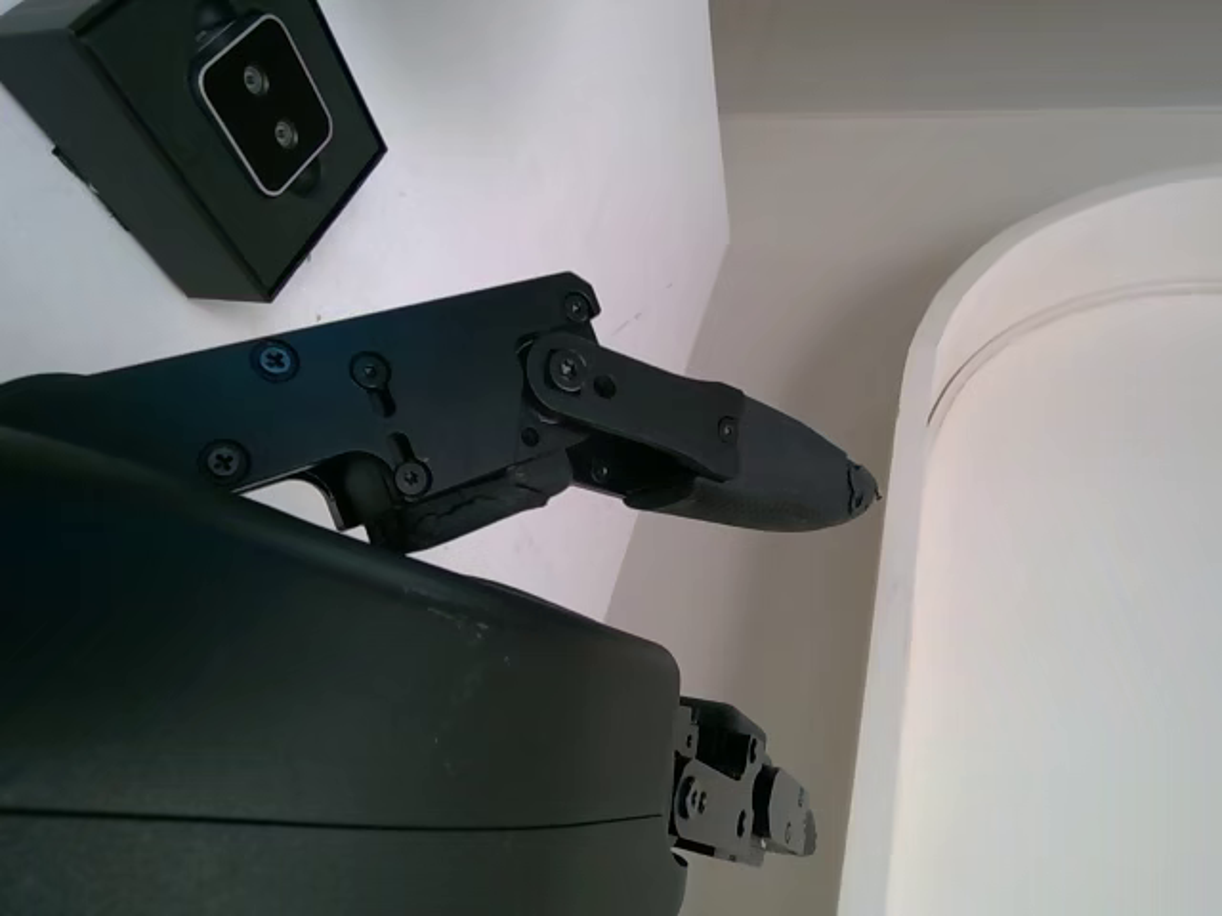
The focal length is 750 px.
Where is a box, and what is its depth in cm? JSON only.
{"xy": [191, 142], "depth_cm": 21.3}
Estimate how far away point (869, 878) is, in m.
0.589
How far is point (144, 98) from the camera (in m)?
0.199
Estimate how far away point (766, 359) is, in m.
1.185
